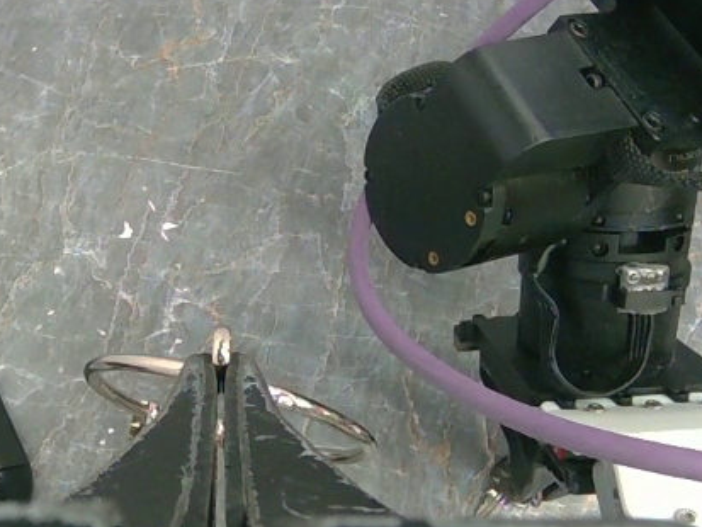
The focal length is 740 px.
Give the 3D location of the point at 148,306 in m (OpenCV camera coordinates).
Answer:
(-0.115, 0.025, 0.406)

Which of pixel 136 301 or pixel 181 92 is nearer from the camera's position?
pixel 136 301

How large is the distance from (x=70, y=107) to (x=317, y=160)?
0.162 m

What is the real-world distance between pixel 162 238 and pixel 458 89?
0.256 meters

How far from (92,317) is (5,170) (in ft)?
0.376

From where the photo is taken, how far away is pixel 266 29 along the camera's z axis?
1.635ft

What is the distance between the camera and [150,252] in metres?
0.420

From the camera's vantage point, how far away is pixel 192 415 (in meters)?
0.106

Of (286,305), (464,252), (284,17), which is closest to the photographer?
(464,252)

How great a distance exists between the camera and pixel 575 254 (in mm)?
271

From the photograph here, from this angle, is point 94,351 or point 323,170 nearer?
point 94,351

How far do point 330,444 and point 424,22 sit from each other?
0.966 feet

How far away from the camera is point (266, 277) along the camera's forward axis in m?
0.423

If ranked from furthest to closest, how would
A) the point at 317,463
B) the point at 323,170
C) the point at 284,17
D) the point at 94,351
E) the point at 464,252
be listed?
the point at 284,17, the point at 323,170, the point at 94,351, the point at 464,252, the point at 317,463

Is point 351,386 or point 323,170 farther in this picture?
point 323,170

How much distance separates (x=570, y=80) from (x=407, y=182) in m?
0.054

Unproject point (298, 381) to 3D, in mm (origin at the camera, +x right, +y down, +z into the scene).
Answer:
(-30, 64, 401)

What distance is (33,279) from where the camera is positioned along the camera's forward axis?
402mm

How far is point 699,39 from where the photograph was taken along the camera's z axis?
0.231m

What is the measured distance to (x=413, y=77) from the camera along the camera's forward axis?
0.827 ft

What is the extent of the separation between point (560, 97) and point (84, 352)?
28.4 cm

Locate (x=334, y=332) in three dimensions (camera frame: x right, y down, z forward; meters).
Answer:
(-0.011, 0.039, 0.415)

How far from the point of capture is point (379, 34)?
0.508 m
